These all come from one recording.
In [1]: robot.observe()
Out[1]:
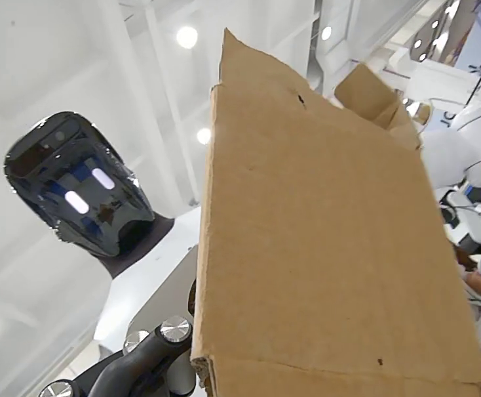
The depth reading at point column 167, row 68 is 3.52 m.
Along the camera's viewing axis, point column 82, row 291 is 4.30 m out.
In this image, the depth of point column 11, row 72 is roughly 2.86 m.
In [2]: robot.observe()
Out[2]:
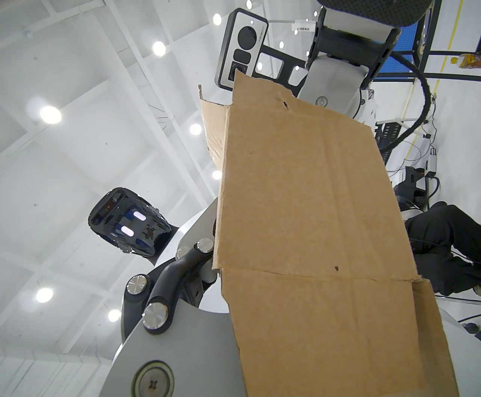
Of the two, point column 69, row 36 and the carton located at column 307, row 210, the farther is point column 69, row 36.
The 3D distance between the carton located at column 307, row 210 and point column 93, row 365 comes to 5.76 m.
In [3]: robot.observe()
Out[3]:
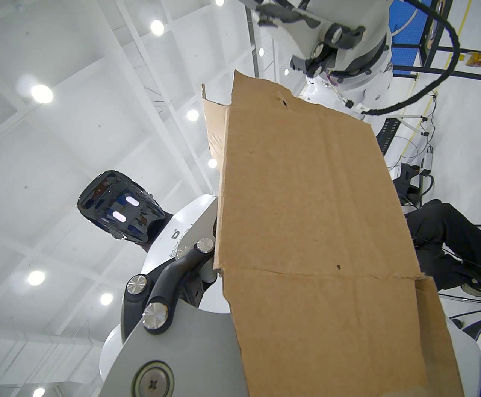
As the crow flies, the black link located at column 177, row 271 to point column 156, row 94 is 3.92 m.
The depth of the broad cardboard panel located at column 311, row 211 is 0.07 m.
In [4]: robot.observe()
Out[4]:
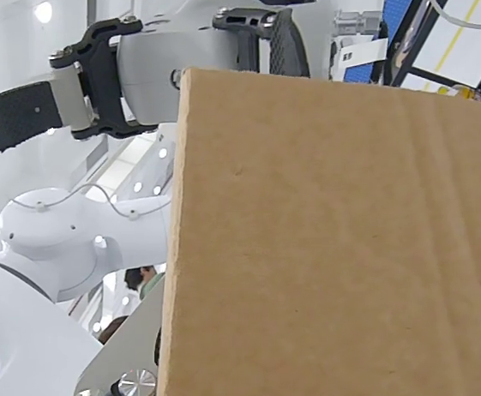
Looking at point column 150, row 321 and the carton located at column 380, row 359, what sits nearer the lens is the carton located at column 380, row 359.
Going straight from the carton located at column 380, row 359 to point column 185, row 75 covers 0.07 m.
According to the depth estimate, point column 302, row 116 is 0.09 m from the camera.
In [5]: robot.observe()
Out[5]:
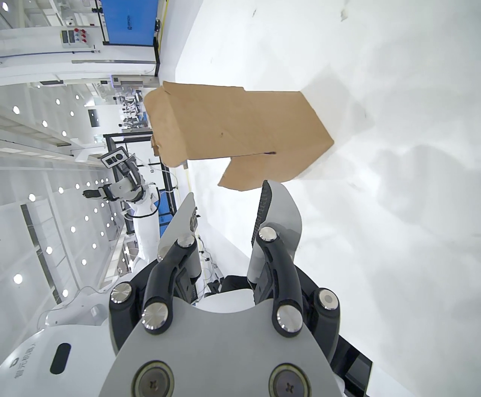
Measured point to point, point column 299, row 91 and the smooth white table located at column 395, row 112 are 0.11 m apart.
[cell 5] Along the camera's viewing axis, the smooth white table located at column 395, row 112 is 0.13 m out.
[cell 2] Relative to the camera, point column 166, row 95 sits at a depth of 3.43 m.
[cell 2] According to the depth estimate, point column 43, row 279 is 2.73 m from the camera.
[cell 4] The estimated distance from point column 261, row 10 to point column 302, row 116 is 0.08 m.
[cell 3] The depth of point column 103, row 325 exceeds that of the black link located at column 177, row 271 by 3.70 m.
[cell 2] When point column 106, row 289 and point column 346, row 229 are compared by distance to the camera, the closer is point column 346, row 229.
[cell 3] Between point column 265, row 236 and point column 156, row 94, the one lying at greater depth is point column 156, row 94.
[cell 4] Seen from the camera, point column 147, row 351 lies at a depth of 0.09 m.
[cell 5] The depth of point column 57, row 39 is 2.08 m.
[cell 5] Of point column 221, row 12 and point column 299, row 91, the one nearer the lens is point column 299, row 91.
